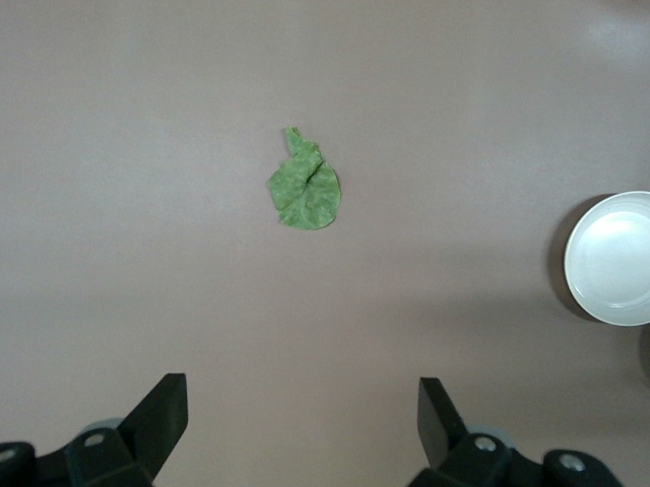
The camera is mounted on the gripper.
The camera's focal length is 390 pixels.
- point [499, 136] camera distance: 576 millimeters
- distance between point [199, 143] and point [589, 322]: 650 millimeters
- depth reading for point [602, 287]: 585 millimeters
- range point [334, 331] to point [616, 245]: 441 millimeters
